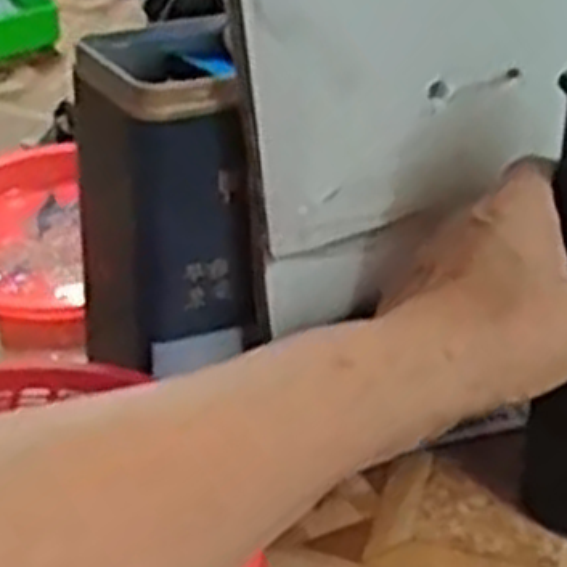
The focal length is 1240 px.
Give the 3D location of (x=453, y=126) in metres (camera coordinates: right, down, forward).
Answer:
(0.076, -0.070, 0.558)

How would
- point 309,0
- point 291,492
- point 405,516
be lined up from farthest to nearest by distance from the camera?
point 405,516, point 309,0, point 291,492

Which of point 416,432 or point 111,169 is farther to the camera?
point 111,169

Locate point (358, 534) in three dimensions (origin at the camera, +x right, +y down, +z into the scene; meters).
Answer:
(0.035, 0.116, 0.567)

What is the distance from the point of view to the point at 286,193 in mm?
524

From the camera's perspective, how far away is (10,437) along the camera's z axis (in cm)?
33.0

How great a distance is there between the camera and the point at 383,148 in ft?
1.789

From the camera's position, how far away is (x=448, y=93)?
551mm

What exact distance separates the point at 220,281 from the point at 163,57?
120 mm

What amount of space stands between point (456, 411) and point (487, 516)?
17.7 centimetres

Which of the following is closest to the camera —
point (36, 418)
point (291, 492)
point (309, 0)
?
point (36, 418)

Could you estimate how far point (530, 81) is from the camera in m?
0.569

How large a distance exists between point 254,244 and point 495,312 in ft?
0.500

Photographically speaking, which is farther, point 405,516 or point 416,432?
point 405,516

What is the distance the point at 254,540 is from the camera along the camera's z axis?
379 millimetres

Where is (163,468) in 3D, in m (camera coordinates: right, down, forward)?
(-0.034, 0.052, 0.342)

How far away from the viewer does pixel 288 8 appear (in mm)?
493

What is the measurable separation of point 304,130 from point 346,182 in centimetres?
3.4

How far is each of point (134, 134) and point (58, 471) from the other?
233 millimetres

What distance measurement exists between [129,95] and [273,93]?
0.200 ft

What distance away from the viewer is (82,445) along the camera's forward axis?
0.333 metres

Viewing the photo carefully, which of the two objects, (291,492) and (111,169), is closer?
(291,492)

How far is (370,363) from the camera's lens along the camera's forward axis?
1.296 ft
